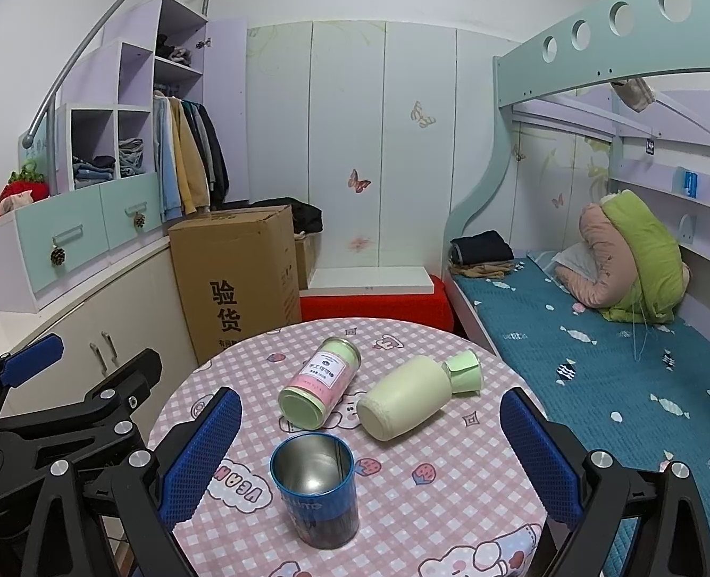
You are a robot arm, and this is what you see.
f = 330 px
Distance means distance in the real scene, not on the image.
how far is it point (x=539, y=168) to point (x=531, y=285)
around 30.2 inches
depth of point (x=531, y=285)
around 60.7 inches
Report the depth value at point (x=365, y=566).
around 9.0 inches
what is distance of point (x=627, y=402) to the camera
around 27.6 inches
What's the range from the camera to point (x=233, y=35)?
around 53.7 inches
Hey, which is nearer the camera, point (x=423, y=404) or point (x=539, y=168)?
point (x=423, y=404)
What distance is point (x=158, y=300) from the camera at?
around 44.4 inches
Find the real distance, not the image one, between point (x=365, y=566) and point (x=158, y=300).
around 47.9 inches
